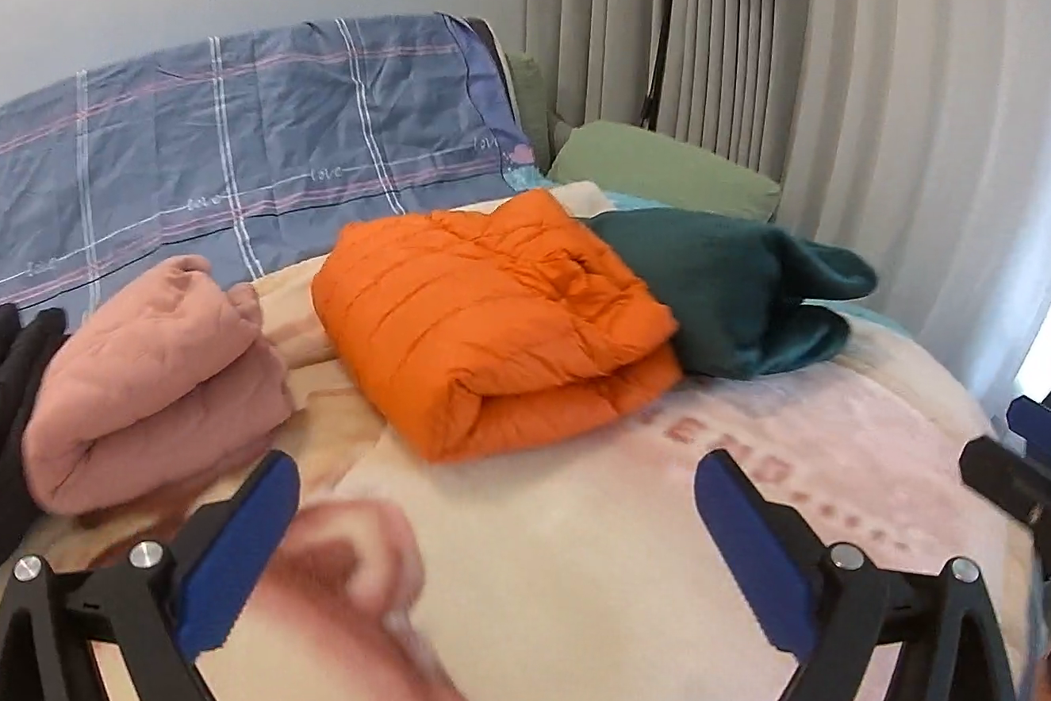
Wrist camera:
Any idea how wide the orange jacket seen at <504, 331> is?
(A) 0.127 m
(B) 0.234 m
(B) 0.234 m
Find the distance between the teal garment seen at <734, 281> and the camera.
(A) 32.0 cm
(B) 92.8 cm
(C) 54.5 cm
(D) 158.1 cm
(A) 32.0 cm
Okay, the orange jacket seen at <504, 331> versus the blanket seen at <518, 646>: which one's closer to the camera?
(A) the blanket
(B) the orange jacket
(A) the blanket
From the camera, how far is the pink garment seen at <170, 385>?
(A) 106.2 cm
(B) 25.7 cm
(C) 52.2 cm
(B) 25.7 cm
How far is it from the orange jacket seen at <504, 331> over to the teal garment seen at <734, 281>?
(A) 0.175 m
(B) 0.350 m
(A) 0.175 m
